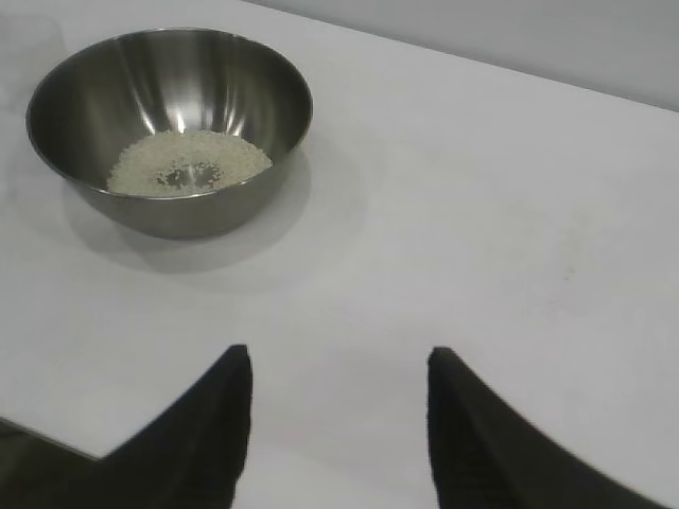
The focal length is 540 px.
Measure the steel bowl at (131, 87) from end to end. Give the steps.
Physical size ≈ 21.2 cm
Opposite edges: (55, 68), (283, 178)
Size in the image = √((283 − 55)² + (178 − 68)²) = 253 px
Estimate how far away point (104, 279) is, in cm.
43.5
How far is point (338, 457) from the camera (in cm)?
35.7
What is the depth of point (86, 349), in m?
0.395
